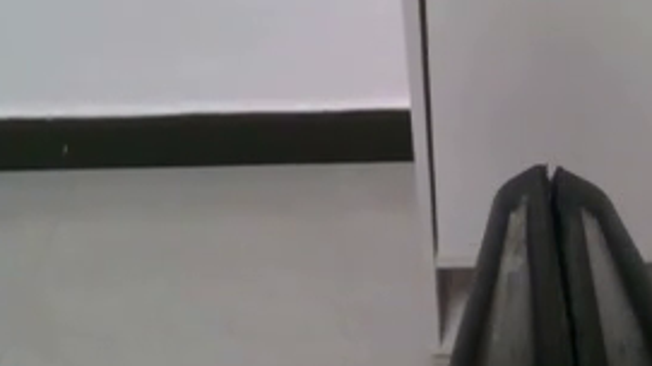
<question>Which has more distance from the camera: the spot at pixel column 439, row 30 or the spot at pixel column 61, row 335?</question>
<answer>The spot at pixel column 61, row 335.</answer>
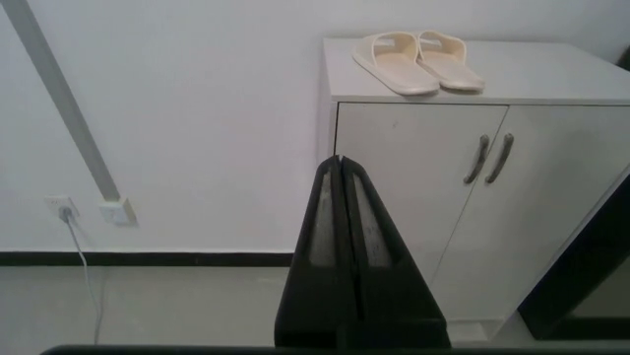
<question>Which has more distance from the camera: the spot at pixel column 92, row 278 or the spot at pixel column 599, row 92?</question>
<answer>The spot at pixel column 92, row 278.</answer>
